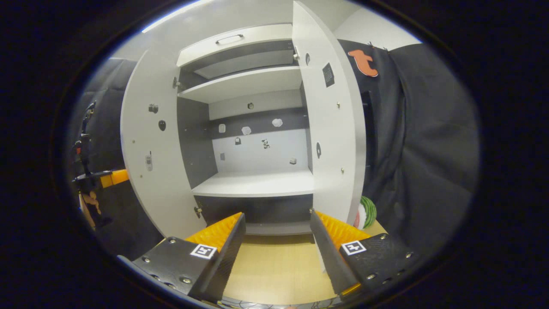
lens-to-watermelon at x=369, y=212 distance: 512 mm
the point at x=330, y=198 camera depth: 251 mm
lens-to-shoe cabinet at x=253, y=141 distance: 648 mm
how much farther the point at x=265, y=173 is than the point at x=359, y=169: 504 mm
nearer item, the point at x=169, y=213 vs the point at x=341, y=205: the point at x=341, y=205
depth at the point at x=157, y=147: 316 mm
